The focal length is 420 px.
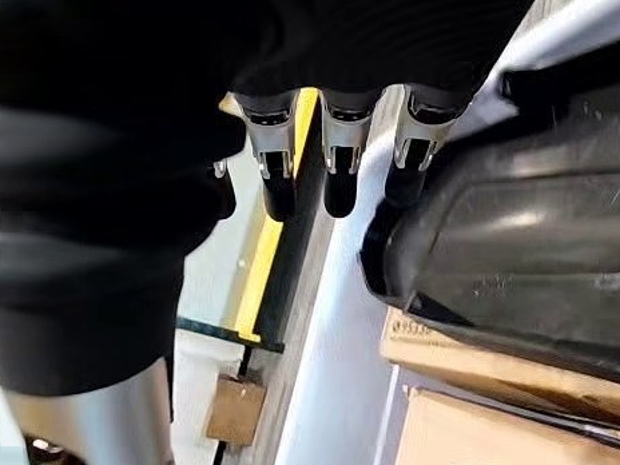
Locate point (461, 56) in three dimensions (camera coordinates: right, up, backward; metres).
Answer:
(0.029, 0.033, -0.082)

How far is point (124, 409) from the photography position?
70 mm

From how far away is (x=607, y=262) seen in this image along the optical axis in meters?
0.197

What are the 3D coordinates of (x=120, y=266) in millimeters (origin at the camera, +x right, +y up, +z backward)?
(-26, -5, -59)

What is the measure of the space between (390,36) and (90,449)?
8.6cm

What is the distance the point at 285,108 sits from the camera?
0.129 meters

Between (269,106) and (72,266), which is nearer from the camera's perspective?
(72,266)

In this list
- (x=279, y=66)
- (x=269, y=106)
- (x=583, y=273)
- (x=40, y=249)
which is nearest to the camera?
(x=40, y=249)

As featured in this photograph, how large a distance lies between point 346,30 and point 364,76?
13 mm

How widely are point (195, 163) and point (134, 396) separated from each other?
0.135 feet

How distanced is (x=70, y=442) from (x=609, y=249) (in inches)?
8.90

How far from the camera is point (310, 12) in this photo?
6.7 centimetres

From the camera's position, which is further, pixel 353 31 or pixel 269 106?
pixel 269 106

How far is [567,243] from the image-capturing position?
218mm

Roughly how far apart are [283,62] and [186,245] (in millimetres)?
36

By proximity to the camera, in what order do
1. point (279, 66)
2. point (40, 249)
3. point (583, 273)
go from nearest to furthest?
point (40, 249) → point (279, 66) → point (583, 273)

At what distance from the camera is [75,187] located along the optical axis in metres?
0.054

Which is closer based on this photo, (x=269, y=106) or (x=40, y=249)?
(x=40, y=249)

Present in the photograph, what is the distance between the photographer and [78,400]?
65 millimetres

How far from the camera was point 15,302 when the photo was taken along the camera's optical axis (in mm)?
57

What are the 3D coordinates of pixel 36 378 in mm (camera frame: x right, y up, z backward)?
(-41, -22, -63)

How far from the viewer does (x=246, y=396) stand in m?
1.443

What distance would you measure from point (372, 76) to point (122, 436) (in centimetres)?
8.0
